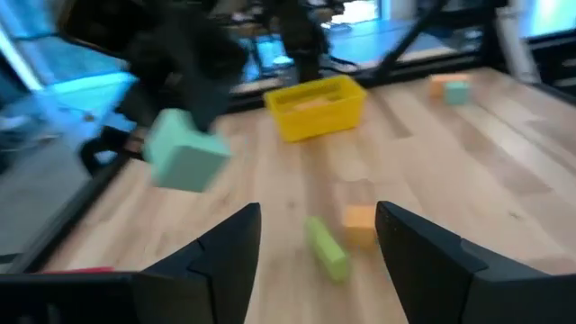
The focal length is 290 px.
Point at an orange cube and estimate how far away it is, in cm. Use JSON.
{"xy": [358, 221], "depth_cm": 27.5}
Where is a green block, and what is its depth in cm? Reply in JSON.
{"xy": [186, 154], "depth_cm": 14.4}
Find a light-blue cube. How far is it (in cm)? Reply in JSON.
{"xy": [456, 88], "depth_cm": 47.7}
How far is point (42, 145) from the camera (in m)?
3.036
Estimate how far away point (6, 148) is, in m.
2.859
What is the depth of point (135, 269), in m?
0.316
